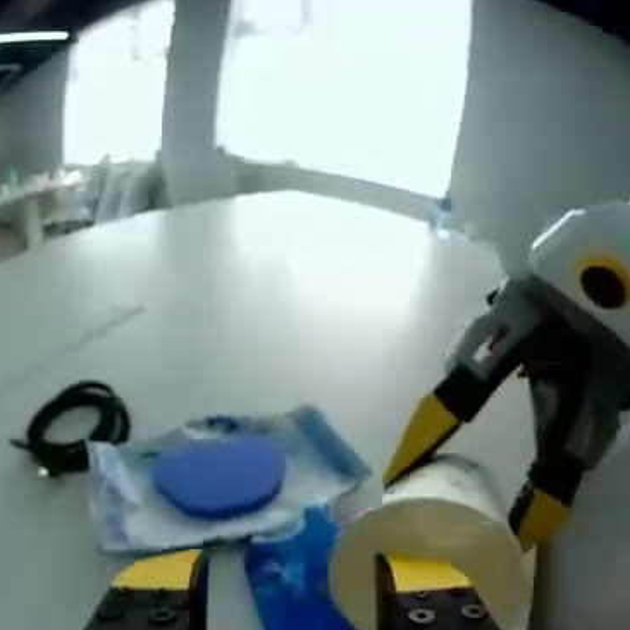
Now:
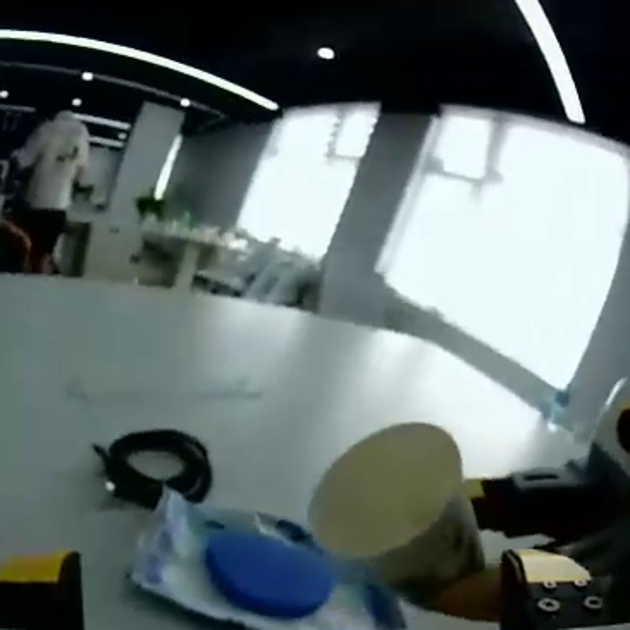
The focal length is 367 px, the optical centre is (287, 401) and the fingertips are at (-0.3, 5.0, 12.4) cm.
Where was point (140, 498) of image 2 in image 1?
[71, 466]
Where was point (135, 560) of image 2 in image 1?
[97, 528]
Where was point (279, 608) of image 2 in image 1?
[246, 506]
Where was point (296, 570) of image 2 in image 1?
[245, 461]
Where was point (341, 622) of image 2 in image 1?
[307, 494]
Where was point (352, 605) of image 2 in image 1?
[311, 472]
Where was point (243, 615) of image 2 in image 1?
[216, 529]
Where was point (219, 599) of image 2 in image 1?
[188, 525]
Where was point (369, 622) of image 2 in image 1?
[334, 481]
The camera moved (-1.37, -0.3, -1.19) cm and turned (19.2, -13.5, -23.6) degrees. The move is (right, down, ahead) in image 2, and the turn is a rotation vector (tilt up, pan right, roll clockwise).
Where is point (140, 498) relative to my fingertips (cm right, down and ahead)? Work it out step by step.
In image 1: (71, 466)
Lens distortion: too large to triangulate
Depth by eye ≈ 29.3 cm
Right of the camera ≈ -12.8 cm
Down from the camera ≈ 8.4 cm
From the fingertips = (right, down, depth) − fingertips = (-12.8, 8.4, 29.3) − (-0.3, 5.0, 12.4) = (-12.5, 3.4, 16.9) cm
Is that point where the fingertips would close? no
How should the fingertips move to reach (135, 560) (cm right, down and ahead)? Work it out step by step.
In image 1: (97, 528)
Lens distortion: too large to triangulate
Depth by eye ≈ 22.2 cm
Right of the camera ≈ -10.6 cm
Down from the camera ≈ 11.1 cm
From the fingertips = (right, down, depth) − fingertips = (-10.6, 11.1, 22.2) − (-0.3, 5.0, 12.4) = (-10.3, 6.1, 9.8) cm
Is that point where the fingertips would close? no
